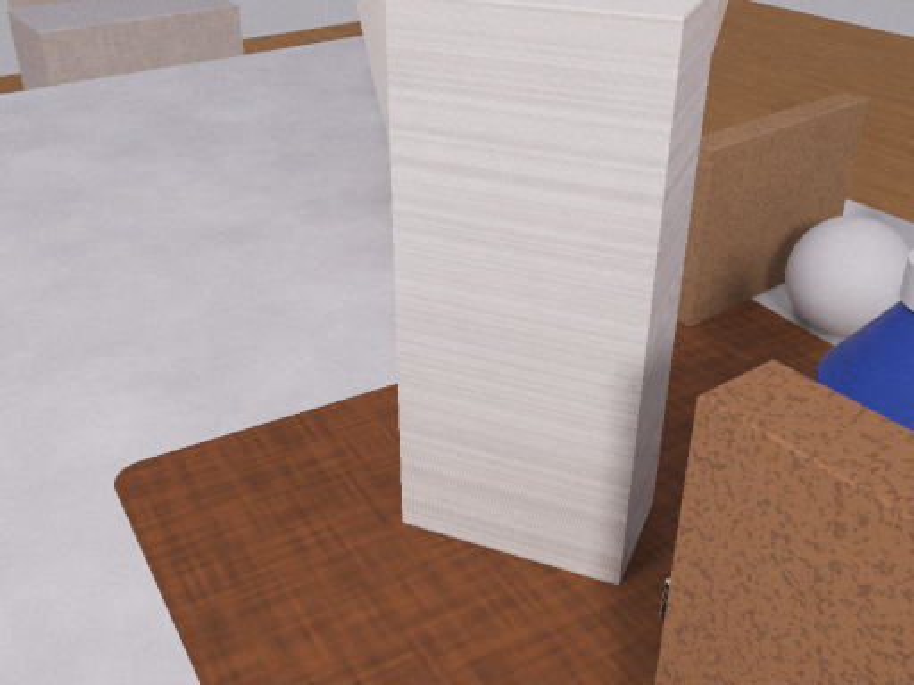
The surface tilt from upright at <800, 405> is 90°.
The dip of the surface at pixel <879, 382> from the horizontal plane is 55°.
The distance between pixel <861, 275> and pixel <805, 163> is 8.9 cm.
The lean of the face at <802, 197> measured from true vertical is 0°.
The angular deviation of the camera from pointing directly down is 59°.
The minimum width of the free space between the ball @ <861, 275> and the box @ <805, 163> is 1.9 cm.
